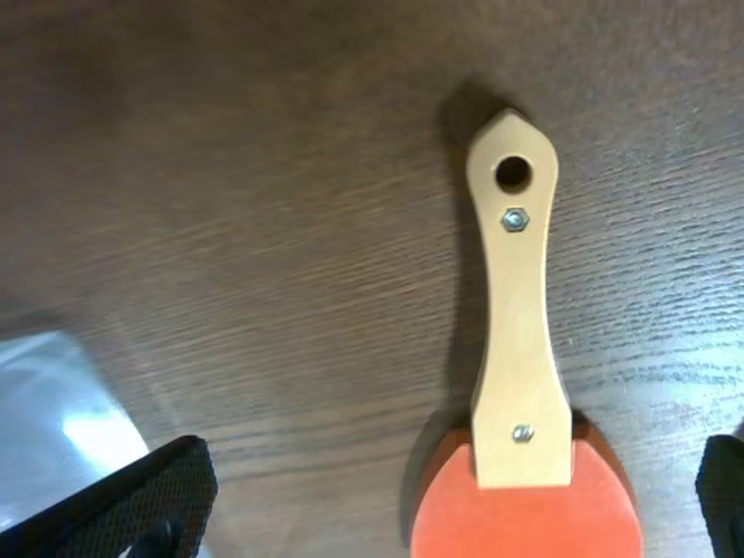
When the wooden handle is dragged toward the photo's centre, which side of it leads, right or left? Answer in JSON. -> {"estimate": "left"}
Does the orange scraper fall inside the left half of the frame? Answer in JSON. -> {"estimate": "no"}
